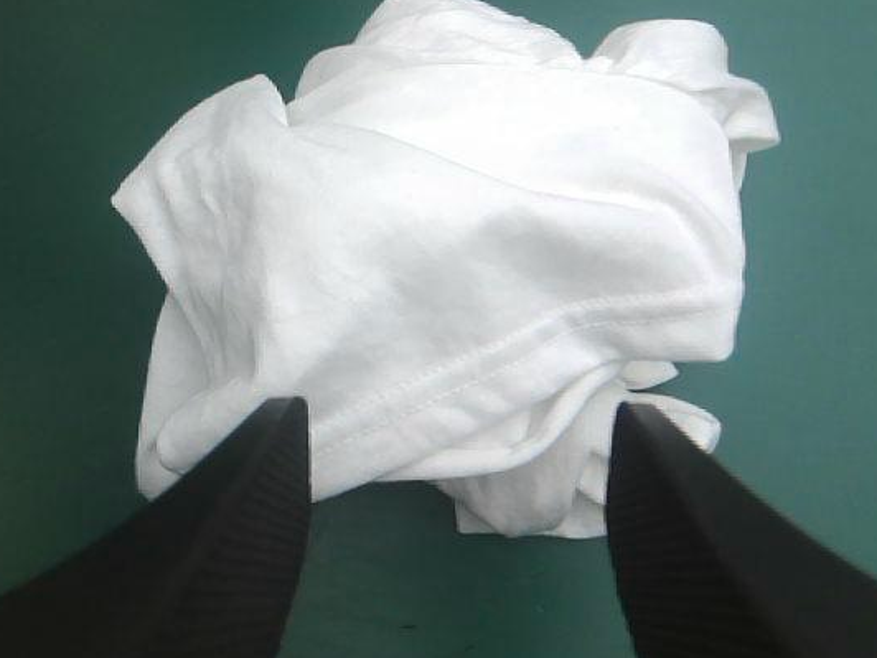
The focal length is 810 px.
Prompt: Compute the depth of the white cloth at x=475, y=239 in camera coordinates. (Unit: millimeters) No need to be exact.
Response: 196 mm

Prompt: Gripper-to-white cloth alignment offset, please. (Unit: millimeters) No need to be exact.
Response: right by 5 mm, up by 5 mm

